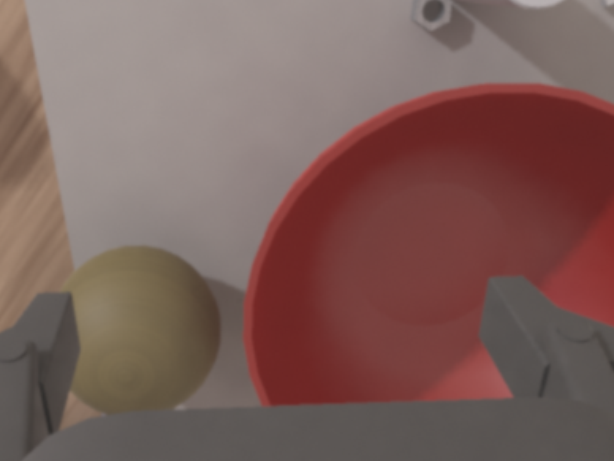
Relative to the camera, the ball located at <141, 330> sits at a depth of 23.3 cm.
Taking depth into account, the ball located at <141, 330> and the nut located at <442, 11> are 16.2 cm apart.
Seen from the camera, of the point at <97, 306> and the point at <287, 331> the further one is the point at <287, 331>.
From the lens, the point at <171, 217> is about 28.6 cm away.
The camera's distance to the bowl located at <458, 220> comes out to 29.8 cm.
The nut located at <442, 11> lies at roughly 26.7 cm from the camera.
